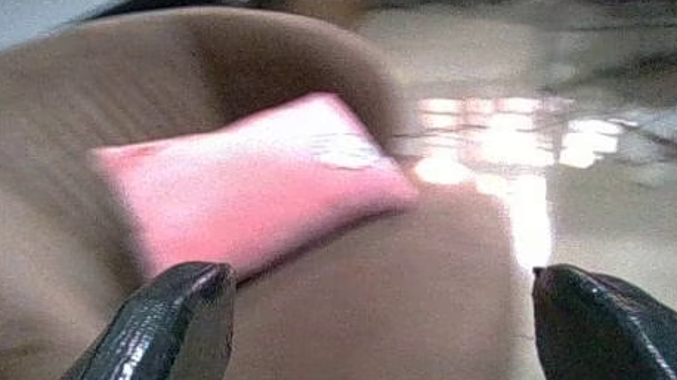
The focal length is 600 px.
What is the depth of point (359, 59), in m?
1.030
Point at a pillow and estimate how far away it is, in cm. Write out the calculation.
Location: (238, 194)
Edge pixels: (132, 222), (388, 158)
Span in the image = √((388 − 132)² + (222 − 158)²) = 264 px
Actual span ≈ 36.6 cm
Depth = focal length × actual span / span in the image = 600 × 36.6 / 264 = 83.2 cm
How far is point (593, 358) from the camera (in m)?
0.083
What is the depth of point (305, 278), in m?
0.807
